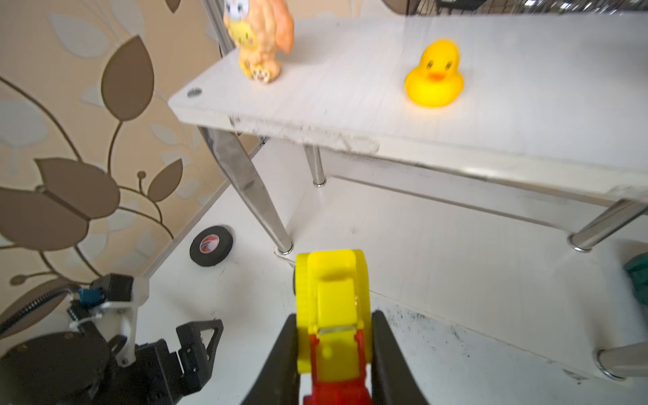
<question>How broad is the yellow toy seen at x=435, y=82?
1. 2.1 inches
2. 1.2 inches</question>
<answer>2</answer>
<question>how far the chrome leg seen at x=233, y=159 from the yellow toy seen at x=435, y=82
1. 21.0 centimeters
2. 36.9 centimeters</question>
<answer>1</answer>
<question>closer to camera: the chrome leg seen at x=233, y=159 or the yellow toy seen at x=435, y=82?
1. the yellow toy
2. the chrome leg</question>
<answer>1</answer>
